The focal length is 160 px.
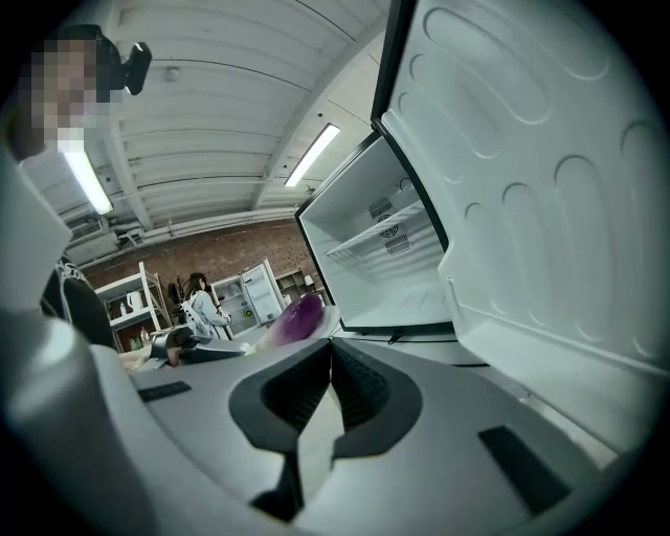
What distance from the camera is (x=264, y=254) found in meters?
3.014

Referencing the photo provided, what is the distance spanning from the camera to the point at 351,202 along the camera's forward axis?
54.2 centimetres

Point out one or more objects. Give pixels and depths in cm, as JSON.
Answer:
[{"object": "eggplant", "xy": [295, 317], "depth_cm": 18.9}]

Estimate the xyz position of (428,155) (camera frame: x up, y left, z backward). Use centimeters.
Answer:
(14.7, -12.8, -17.0)

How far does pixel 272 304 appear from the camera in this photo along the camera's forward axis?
6.516 feet

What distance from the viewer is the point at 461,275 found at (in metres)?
0.180

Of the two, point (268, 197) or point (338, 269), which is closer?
point (338, 269)

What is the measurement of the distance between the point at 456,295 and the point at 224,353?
31.9 centimetres

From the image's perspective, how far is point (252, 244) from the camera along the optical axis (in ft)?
9.578

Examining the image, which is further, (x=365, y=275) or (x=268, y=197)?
(x=268, y=197)

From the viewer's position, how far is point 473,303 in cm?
16.8

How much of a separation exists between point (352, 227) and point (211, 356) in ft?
2.013

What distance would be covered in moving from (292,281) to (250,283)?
1.202 m

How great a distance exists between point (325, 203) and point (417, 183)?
12.95 inches

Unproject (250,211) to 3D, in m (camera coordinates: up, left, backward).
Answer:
(0.969, 1.546, -2.659)

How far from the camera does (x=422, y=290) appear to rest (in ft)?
1.662

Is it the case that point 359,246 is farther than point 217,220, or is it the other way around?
point 217,220

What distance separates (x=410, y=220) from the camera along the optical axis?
0.480 m
